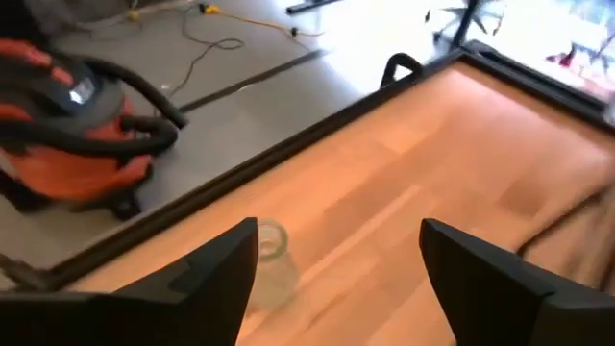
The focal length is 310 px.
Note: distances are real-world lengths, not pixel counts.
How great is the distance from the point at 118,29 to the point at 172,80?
0.82 meters

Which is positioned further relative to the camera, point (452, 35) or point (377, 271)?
point (452, 35)

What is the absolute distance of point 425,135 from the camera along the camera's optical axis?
52.0 centimetres

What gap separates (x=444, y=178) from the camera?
0.46m

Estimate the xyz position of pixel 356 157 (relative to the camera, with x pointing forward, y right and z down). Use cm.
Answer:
(47.8, 7.0, -2.9)

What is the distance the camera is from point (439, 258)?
0.303 ft

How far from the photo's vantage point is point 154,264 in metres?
0.35

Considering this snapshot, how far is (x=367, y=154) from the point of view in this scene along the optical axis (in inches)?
18.99

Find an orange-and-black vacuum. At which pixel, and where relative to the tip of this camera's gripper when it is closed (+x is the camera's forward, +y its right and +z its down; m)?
(67,135), offset (0.842, -0.760, -0.147)

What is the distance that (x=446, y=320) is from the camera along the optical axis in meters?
0.33

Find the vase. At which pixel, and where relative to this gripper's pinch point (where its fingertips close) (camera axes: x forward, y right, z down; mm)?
(271, 259), offset (152, -43, 51)

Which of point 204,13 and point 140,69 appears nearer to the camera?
point 140,69

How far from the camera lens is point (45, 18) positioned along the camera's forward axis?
2.25 metres

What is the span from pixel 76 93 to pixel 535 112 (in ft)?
4.23

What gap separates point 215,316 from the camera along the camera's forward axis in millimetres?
70

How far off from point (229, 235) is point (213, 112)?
70.20 inches

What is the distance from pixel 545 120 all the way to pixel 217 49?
82.56 inches

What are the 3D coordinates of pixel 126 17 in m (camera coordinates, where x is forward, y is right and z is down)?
(2.376, -1.420, -1.224)

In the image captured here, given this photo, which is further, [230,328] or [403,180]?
[403,180]
